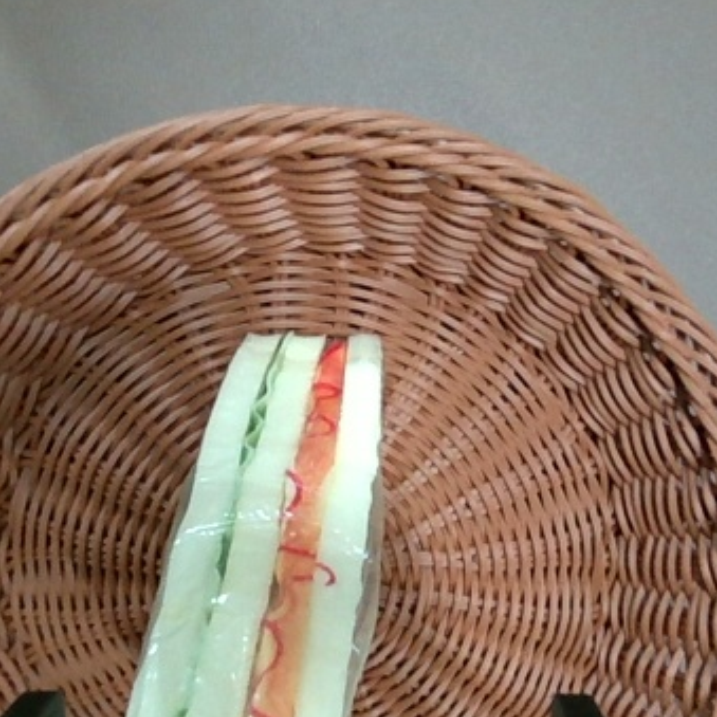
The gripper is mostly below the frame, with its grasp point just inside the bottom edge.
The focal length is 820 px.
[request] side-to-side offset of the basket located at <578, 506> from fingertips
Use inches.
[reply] Right: 3.3 inches
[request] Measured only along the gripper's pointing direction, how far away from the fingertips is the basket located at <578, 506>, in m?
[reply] About 0.129 meters
